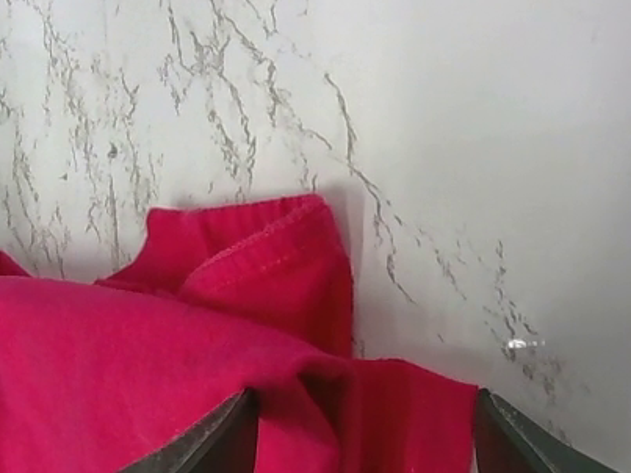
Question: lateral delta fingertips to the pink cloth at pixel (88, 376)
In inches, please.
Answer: 4 in to the left

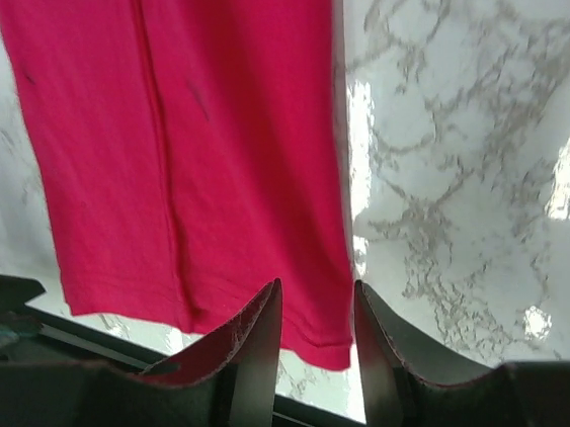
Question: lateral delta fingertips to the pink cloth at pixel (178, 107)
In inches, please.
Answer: 3 in to the left

